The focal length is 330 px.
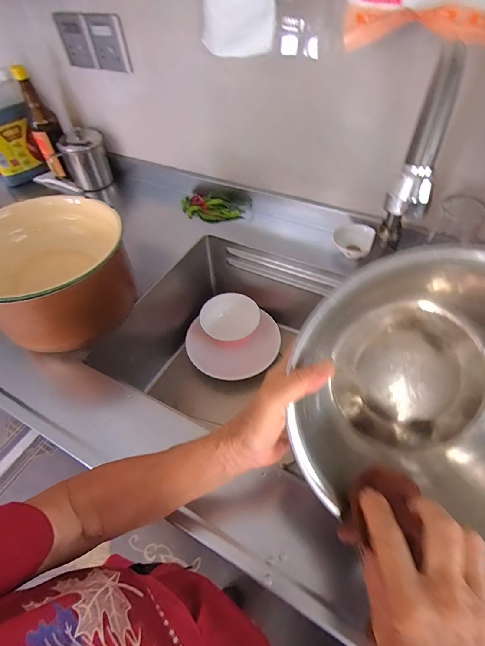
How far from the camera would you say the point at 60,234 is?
551mm

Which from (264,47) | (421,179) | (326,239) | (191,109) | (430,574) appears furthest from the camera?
(191,109)

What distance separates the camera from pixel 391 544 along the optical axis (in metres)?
0.222

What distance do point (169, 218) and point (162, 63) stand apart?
69.6 cm

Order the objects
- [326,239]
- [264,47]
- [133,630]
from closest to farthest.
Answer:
[133,630] < [264,47] < [326,239]

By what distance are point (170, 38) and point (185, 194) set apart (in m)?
0.641

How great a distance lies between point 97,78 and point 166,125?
444mm

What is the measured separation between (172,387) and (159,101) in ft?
3.378

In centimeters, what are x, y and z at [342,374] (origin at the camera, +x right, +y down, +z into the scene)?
(11.0, 5.7, 36.4)

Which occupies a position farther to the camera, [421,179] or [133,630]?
[421,179]

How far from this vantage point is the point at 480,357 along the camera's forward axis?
0.333 m

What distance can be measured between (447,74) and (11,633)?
50.6 centimetres

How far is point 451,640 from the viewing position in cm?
19.3

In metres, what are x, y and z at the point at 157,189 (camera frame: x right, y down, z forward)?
(-0.213, -0.335, 0.837)

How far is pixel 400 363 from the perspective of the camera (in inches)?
13.52

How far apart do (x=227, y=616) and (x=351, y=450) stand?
0.263 meters

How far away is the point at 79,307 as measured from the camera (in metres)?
0.468

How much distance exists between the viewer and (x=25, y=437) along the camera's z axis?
4.343ft

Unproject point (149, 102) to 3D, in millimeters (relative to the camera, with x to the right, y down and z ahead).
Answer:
(-324, -772, 1167)

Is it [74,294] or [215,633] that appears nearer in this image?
[215,633]

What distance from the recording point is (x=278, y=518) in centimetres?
46.2

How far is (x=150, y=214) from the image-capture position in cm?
82.6
